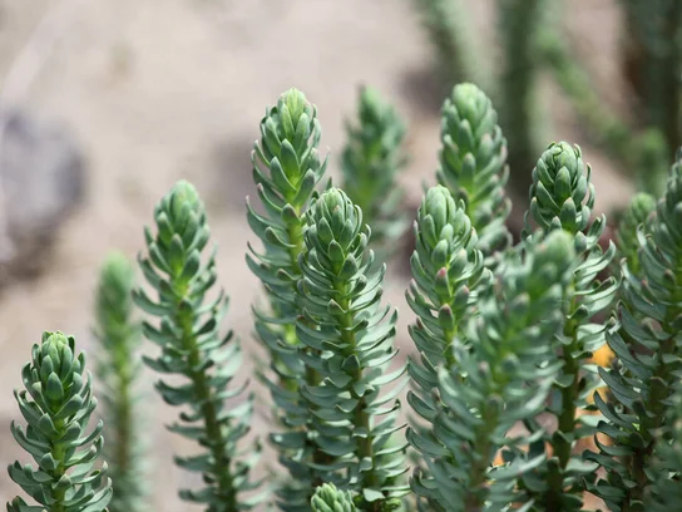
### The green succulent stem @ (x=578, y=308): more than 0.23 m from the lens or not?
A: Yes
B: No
A

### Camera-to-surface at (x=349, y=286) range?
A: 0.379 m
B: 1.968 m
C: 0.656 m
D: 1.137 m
A

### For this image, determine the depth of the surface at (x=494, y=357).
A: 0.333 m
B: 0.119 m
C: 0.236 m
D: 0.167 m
A

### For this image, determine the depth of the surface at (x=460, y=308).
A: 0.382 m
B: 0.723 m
A

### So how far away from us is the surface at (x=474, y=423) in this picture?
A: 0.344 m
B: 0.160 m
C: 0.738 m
A

